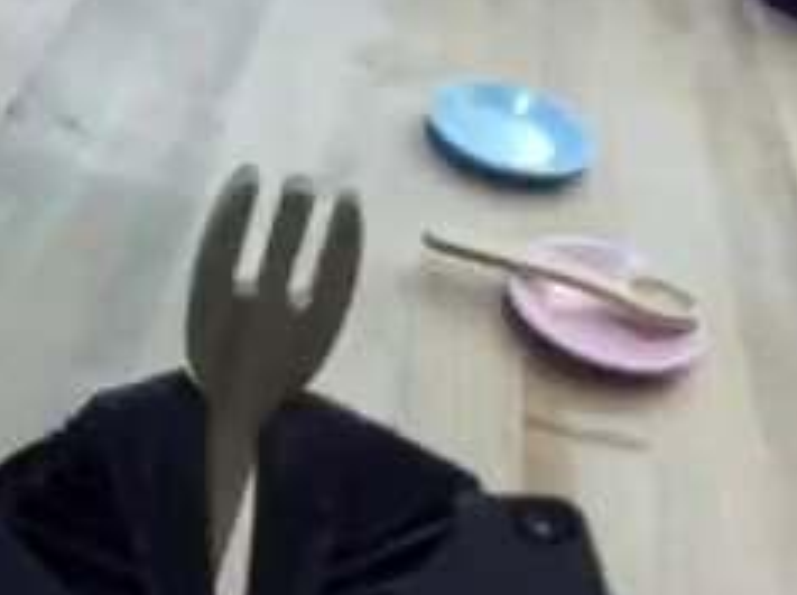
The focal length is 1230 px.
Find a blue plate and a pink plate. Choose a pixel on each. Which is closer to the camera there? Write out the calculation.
Blue plate: pixel (509, 132), depth: about 58.1 cm
Pink plate: pixel (576, 321), depth: about 47.8 cm
Compare the depths: 47.8 < 58.1
Closer to the camera: pink plate
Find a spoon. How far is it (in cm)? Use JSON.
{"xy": [657, 304], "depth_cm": 47.7}
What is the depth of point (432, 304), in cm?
48.0
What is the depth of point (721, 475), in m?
0.44
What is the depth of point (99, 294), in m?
0.45
